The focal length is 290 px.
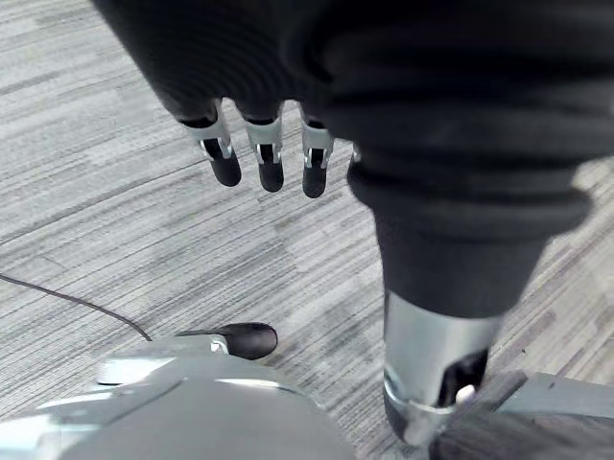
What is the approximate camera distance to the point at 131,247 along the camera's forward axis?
0.515 meters

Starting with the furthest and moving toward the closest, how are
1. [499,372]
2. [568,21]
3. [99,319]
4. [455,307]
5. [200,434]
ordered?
[499,372] → [99,319] → [200,434] → [455,307] → [568,21]

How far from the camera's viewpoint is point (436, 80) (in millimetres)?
41

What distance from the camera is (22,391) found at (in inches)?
17.49

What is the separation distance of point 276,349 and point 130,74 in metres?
0.605

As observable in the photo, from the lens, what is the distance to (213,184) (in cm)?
56.6

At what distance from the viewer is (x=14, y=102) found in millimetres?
522

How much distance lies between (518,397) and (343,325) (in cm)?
40.7

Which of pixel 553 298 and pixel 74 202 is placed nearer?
pixel 74 202

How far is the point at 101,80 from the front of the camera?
561 mm

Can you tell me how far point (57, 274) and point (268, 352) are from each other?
37.5 cm

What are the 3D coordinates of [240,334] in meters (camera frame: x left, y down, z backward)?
(0.126, 0.165, -0.495)

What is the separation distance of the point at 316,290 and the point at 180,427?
409 mm

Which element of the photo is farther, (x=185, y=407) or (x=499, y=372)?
(x=499, y=372)

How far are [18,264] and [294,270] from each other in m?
0.456

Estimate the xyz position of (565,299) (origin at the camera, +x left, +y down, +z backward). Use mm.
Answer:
(-615, 150, -707)

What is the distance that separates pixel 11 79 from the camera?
1.734 ft

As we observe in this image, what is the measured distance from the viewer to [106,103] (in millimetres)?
554

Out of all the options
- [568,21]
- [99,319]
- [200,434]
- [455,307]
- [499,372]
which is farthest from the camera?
[499,372]

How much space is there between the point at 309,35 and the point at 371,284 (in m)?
0.581

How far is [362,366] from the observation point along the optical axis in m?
0.564

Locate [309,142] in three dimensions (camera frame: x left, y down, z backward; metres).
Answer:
(0.002, -0.047, -0.141)
